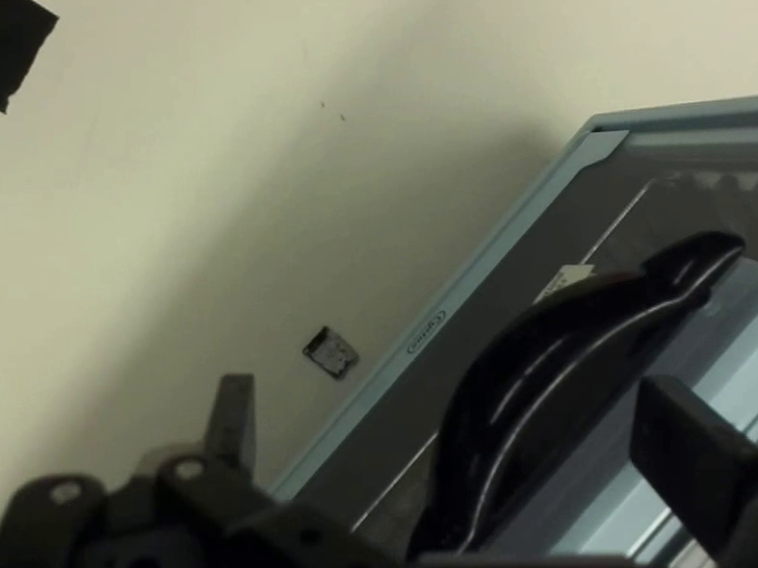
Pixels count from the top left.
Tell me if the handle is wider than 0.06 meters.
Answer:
no
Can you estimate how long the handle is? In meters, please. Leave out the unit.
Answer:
0.110
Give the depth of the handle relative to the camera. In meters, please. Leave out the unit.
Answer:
0.197
